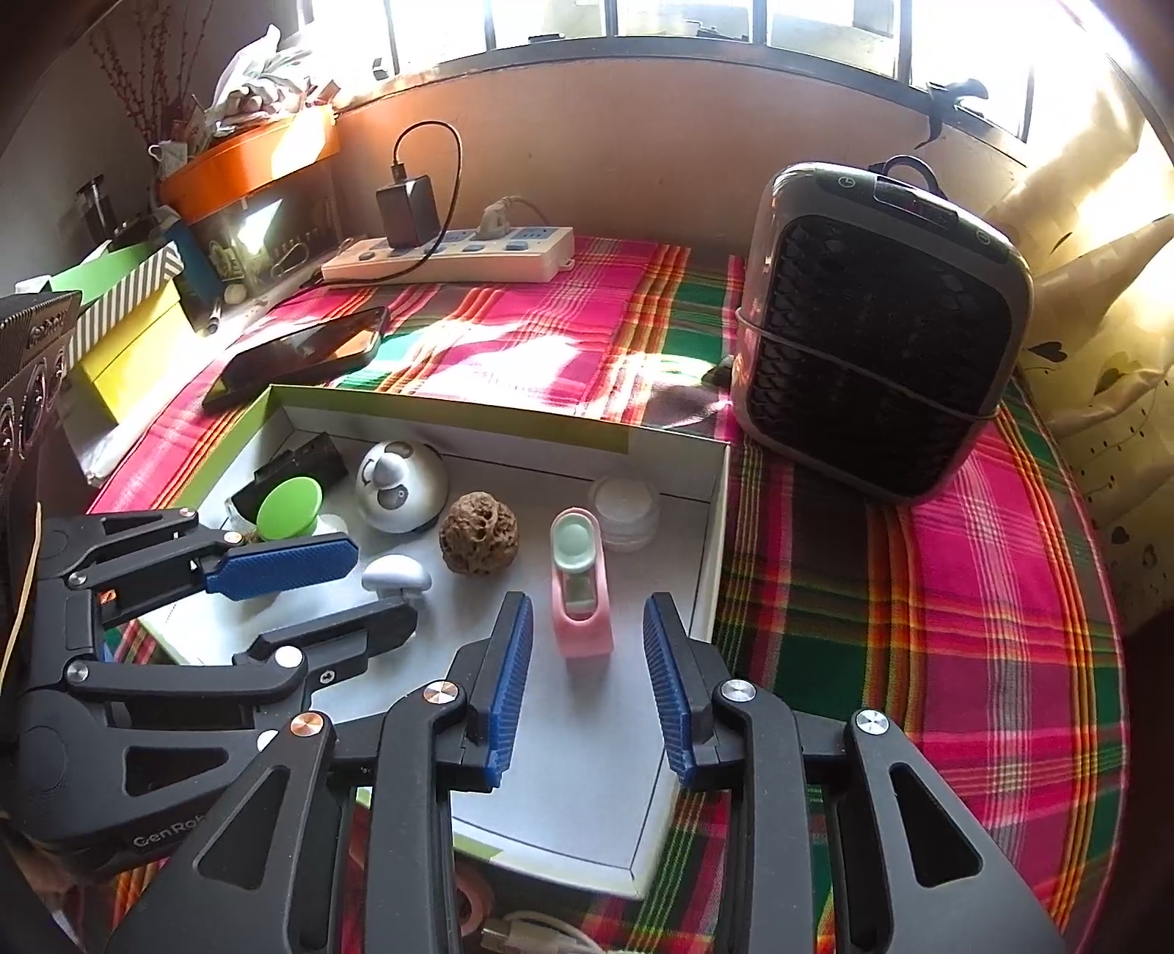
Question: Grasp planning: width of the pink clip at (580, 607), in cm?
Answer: Best guess: 1.7 cm.

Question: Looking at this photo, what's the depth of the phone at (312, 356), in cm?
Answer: 26.7 cm or so.

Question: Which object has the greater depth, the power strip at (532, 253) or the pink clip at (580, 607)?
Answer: That would be the power strip.

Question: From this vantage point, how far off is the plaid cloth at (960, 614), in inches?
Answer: It's roughly 5.5 in from the lens.

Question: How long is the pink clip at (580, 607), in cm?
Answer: close to 5.0 cm

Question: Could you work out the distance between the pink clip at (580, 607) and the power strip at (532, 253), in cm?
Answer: About 28.4 cm.

